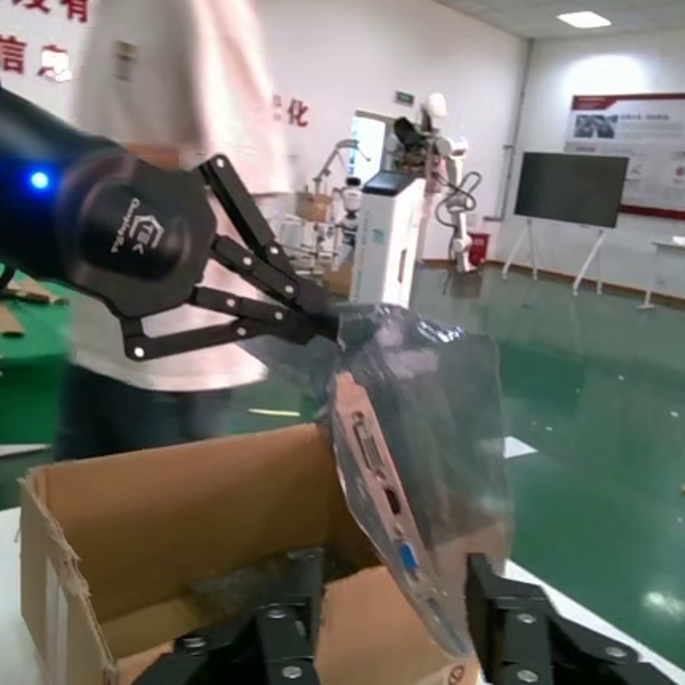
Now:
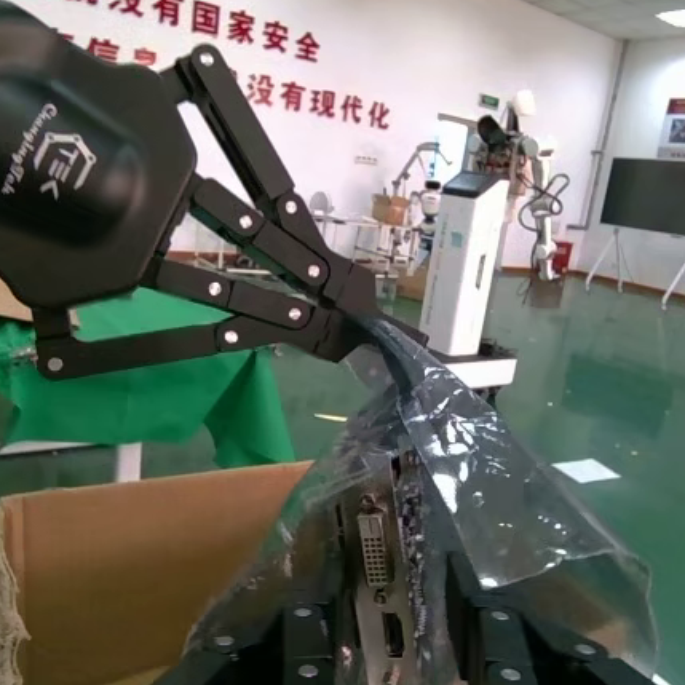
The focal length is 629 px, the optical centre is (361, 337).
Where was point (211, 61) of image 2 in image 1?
[223, 164]
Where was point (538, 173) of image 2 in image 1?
[452, 171]
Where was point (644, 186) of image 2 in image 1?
[553, 179]
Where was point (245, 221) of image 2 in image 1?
[246, 260]
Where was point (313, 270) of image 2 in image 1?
[289, 288]
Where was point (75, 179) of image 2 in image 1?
[152, 242]
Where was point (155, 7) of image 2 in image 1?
[63, 3]
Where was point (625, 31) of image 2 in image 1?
[530, 30]
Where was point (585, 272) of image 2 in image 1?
[502, 261]
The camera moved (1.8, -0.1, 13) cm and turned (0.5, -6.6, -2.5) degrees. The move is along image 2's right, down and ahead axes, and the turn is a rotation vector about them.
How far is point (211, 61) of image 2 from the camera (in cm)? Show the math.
Same point in image 1: (223, 164)
Lens distortion: small
Without the rotation = (223, 164) rotated by (-0.5, 6.6, 2.5) degrees = (305, 169)
Shift in y = 169 - 61 = 108 px
Pixels from centre = 169 - 337 = -168 px
Depth = (focal length * move down - pixels from centre * move ahead) / shift = (629 * (-0.1) - (-168) * 13) / 108 = (-62.9 - (-2184)) / 108 = 2121.1 / 108 = 19.6 cm
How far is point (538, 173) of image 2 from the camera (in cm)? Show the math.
Same point in image 1: (452, 171)
Lens distortion: small
Without the rotation = (452, 171) rotated by (-0.5, 6.6, 2.5) degrees = (535, 179)
Shift in y = 179 - 173 = 6 px, too small to triangulate
Estimated depth: about 307.4 cm
